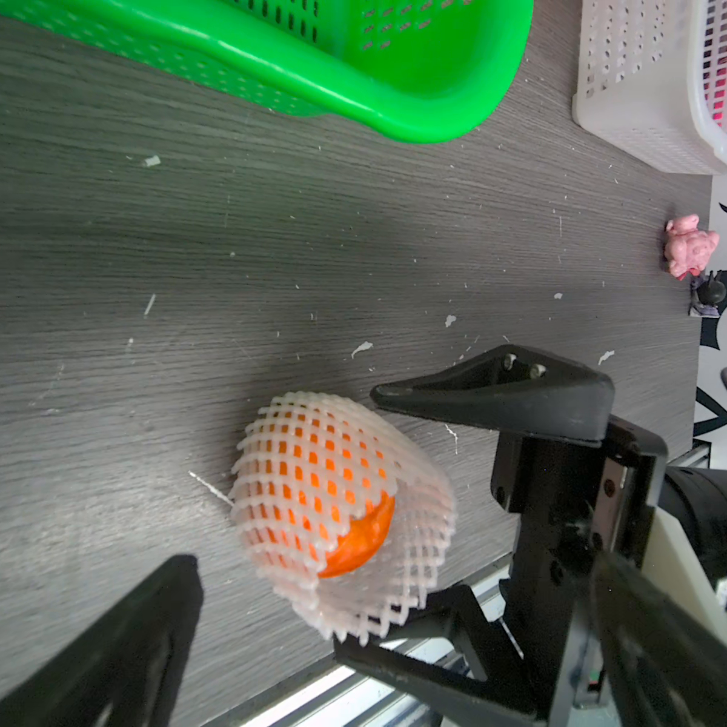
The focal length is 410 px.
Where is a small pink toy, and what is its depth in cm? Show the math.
Pixel: (691, 246)
Edges: (684, 216), (699, 274)
Apparent size = √((699 - 684)² + (274 - 216)²) = 60 px
Actual size ≈ 6.8 cm
Distance = focal length × actual size / apparent size = 410 × 6.8 / 60 = 46.5 cm
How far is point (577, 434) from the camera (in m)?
0.14
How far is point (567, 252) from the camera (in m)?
0.37
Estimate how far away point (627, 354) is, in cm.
45.7
